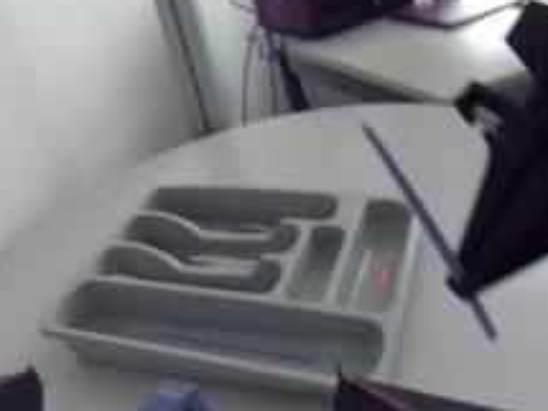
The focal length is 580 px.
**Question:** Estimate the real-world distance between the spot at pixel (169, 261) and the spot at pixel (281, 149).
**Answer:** Approximately 0.339 metres

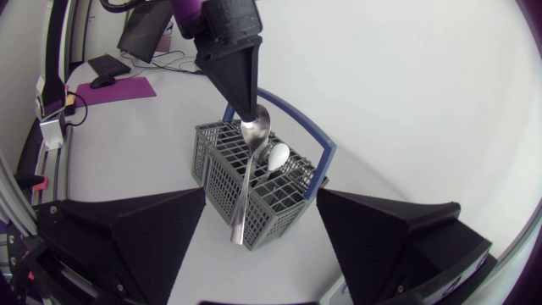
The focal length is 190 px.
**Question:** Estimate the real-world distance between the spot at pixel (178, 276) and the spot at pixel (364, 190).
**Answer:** Approximately 0.570 metres

